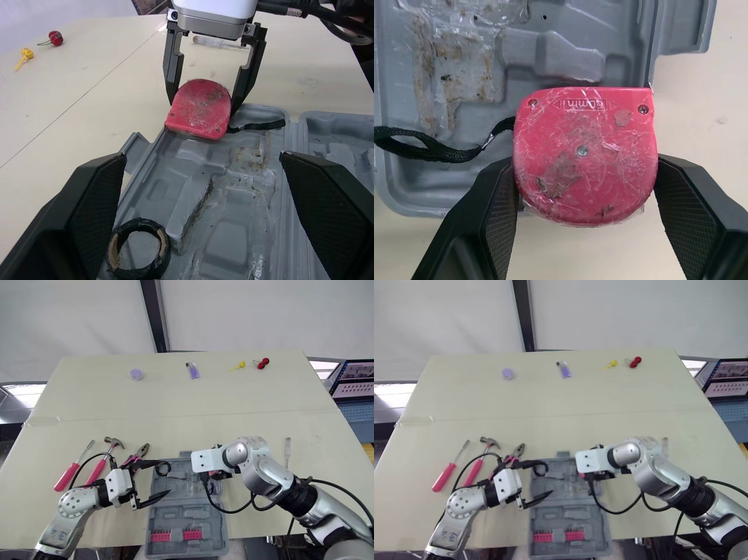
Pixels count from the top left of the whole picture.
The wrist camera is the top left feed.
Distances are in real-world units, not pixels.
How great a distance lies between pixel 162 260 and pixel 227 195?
0.074 metres

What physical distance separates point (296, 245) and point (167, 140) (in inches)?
5.89

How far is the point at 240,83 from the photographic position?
213mm

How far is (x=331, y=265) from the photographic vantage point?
0.224ft

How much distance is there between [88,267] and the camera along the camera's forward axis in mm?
65

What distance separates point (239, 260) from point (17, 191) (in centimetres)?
24.9

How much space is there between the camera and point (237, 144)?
9.13 inches

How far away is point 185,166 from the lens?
218 mm

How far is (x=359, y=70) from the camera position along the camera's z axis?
1.062 ft

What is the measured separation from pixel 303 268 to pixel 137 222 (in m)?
0.111

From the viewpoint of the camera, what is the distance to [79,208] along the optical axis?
0.061 metres

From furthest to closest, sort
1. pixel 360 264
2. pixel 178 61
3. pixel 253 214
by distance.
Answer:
1. pixel 178 61
2. pixel 253 214
3. pixel 360 264

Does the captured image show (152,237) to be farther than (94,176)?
Yes

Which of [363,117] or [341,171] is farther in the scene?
[363,117]

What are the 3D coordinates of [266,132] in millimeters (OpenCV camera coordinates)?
(82, -8, 231)

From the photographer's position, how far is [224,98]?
22.5 centimetres

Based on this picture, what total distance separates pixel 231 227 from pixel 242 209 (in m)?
0.019

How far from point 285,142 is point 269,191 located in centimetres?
5.2

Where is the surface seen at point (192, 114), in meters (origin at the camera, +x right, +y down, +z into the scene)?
(0.006, -0.025, 0.224)

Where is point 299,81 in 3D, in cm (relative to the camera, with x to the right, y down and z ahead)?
(16.4, -8.6, 32.7)

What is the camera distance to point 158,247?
0.161m

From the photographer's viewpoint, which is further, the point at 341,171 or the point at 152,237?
the point at 152,237

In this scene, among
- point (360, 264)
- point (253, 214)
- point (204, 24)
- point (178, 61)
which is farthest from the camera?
point (178, 61)
